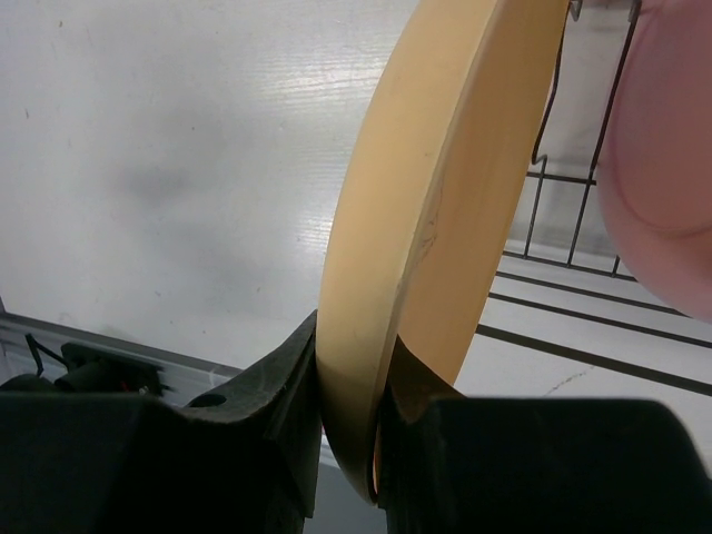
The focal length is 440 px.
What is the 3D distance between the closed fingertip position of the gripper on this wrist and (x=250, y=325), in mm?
376

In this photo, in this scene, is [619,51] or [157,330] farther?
[157,330]

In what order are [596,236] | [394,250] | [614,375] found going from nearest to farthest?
[394,250] < [596,236] < [614,375]

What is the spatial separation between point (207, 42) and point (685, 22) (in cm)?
37.2

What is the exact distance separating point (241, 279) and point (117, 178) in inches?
7.92

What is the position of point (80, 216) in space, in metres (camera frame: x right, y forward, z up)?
(-0.373, 0.568, 0.063)

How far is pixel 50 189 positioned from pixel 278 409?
663mm

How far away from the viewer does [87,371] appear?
607 mm

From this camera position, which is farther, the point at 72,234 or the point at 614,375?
the point at 72,234

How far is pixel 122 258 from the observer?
560 mm

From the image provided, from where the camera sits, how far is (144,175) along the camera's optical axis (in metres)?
0.495

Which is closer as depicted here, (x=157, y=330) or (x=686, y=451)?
(x=686, y=451)

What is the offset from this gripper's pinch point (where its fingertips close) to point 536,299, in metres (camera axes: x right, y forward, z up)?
(0.145, 0.205, -0.010)

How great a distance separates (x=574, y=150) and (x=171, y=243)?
0.431 m

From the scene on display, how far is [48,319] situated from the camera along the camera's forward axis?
69.0 cm

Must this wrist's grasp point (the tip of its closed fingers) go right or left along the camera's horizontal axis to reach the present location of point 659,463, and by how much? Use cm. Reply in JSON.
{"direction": "right", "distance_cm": 2.7}

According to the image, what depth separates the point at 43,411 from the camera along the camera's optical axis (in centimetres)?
3.4

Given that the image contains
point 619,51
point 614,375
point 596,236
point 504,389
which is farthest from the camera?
point 504,389

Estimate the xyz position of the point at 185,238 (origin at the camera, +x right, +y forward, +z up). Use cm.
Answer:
(-20.6, 50.0, 3.0)

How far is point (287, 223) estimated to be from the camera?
43.3 cm

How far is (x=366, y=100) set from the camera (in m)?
0.360

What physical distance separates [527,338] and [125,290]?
50.4 centimetres

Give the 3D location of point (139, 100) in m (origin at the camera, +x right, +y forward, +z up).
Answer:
(-0.241, 0.463, 0.175)

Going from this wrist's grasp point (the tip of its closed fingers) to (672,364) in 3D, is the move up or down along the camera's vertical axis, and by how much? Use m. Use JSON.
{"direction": "down", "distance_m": 0.057}

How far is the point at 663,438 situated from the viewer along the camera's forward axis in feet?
0.108

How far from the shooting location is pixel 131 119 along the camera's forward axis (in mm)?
476

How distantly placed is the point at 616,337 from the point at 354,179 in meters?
0.335
